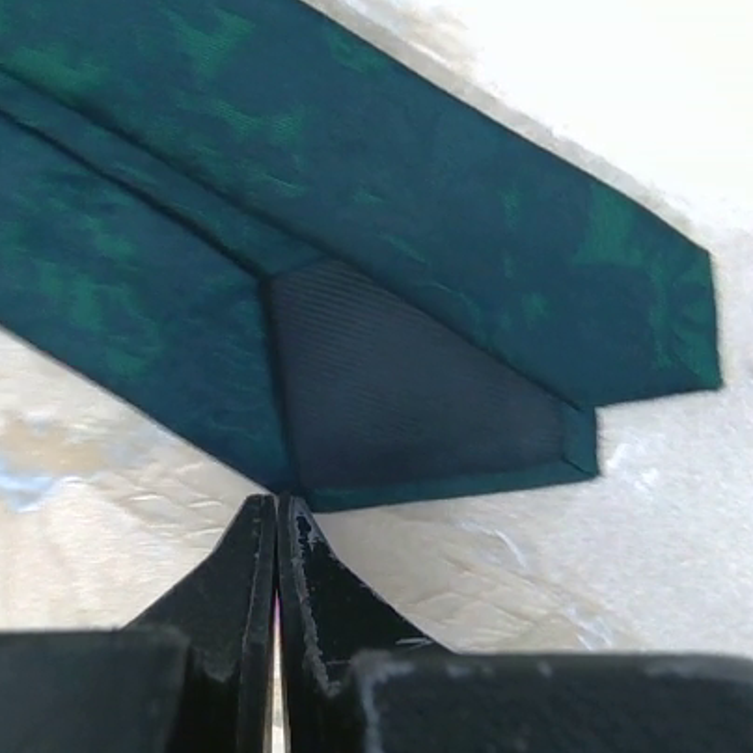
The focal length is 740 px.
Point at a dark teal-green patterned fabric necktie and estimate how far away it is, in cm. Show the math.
Location: (373, 299)
Opposite edges: (94, 379), (316, 12)
Apparent span = √((316 − 94)² + (379 − 12)²) = 429 px
True span ≈ 7.8 cm
Depth = focal length × true span / apparent span = 740 × 7.8 / 429 = 13.5 cm
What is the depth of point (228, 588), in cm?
9.4
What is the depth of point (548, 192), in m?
0.121
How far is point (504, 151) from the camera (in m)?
0.120
